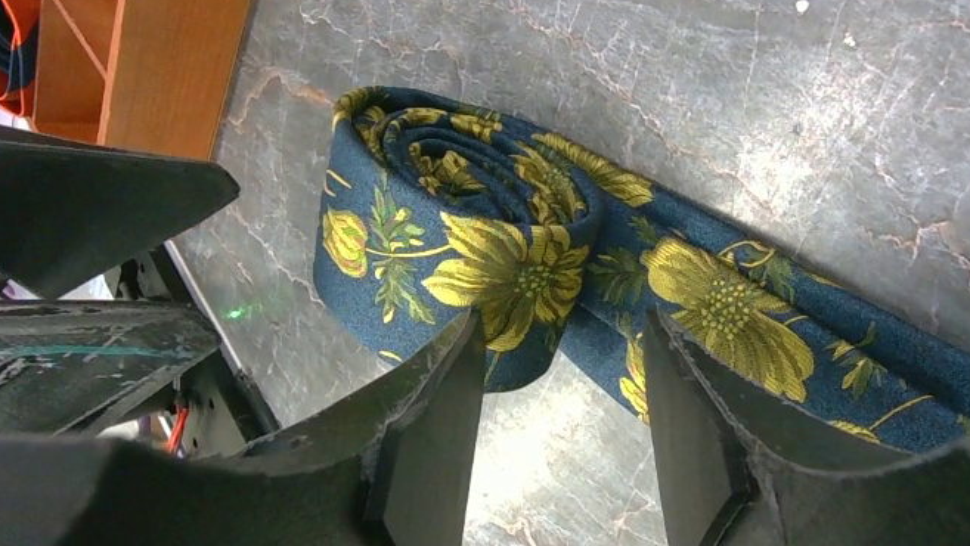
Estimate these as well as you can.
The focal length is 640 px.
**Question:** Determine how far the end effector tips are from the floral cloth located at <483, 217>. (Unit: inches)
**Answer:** 1.3

